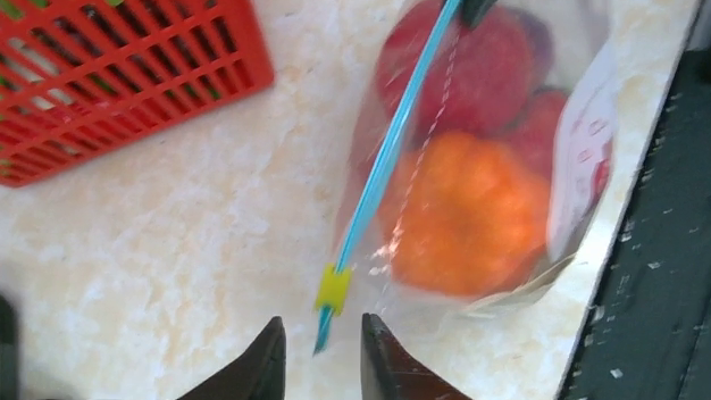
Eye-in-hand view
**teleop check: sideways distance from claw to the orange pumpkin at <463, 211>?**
The lateral move that lines the hand up with the orange pumpkin at <463, 211> is 0.059 metres to the right.

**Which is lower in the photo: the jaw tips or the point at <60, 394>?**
In the photo, the point at <60, 394> appears lower than the jaw tips.

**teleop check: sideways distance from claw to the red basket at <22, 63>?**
The lateral move that lines the hand up with the red basket at <22, 63> is 0.178 metres to the left.

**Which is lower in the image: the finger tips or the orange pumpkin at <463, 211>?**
The finger tips are lower in the image.

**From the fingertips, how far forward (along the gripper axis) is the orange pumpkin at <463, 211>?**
For the fingertips to be even with the orange pumpkin at <463, 211>, the arm must advance 0.071 metres.

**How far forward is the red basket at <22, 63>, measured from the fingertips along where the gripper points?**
The red basket at <22, 63> lies ahead of the gripper tips, along the gripper axis, by 0.190 metres.

